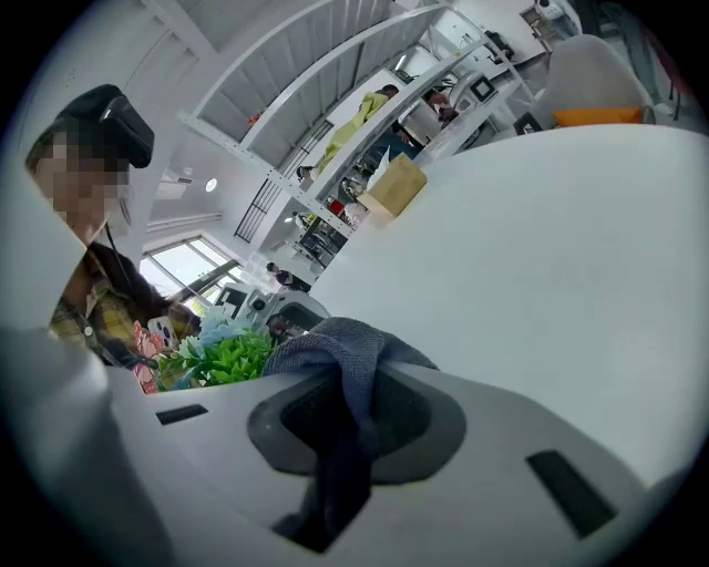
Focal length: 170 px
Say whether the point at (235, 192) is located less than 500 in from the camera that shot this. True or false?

True

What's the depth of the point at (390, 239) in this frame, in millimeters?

322 mm, roughly.

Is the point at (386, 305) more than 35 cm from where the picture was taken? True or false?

False

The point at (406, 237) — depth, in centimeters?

27.4 cm or so.

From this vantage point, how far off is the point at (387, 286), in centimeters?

Looks like 24.0 cm.

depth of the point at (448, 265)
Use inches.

The point at (448, 265) sits about 6.4 in away.

